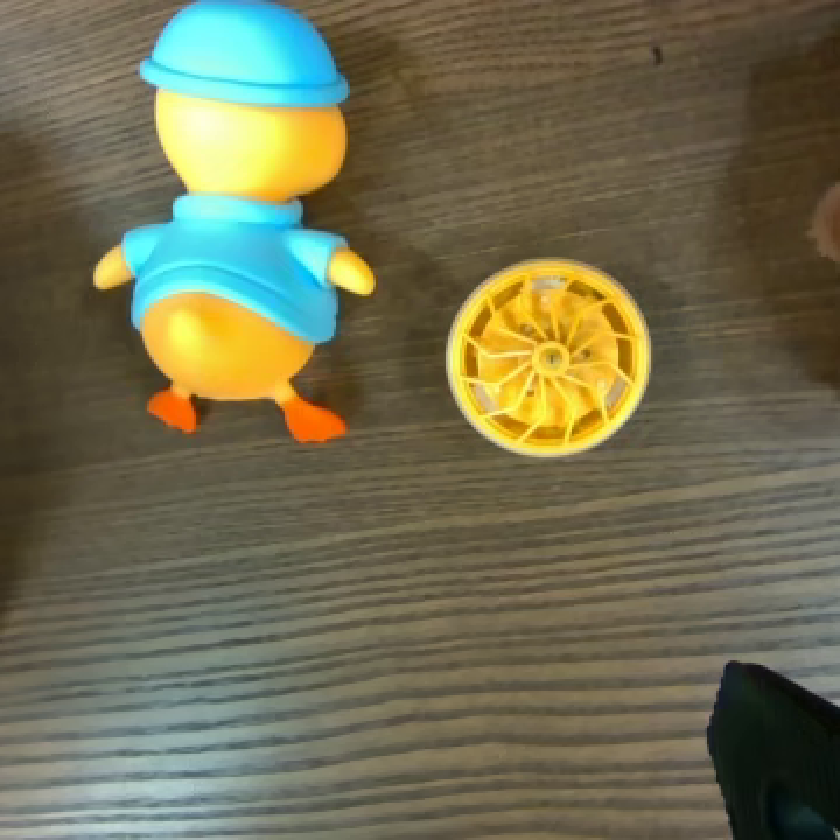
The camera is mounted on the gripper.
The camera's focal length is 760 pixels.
Exchanging the duck with the yellow disc, does the yellow disc travel toward the image's right or left side? Return JSON.
Answer:
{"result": "left"}
To drag the yellow disc away from the duck, should I pull it leftward in the picture? Return JSON.
Answer:
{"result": "no"}
